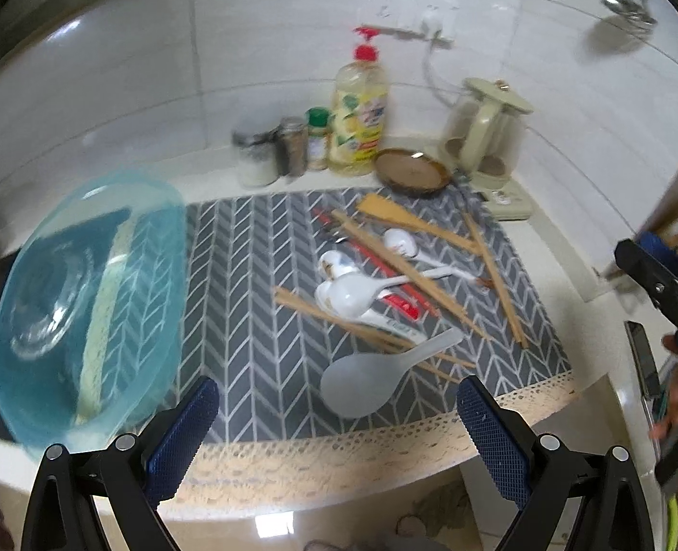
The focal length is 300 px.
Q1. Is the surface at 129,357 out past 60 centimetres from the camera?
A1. no

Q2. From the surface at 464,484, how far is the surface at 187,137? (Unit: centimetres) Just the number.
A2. 132.8

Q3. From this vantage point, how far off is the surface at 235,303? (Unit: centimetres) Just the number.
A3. 32.8

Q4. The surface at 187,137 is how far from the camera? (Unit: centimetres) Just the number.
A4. 44.9

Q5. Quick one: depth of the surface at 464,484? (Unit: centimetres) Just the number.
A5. 82.7

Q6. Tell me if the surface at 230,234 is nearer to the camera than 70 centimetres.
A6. yes

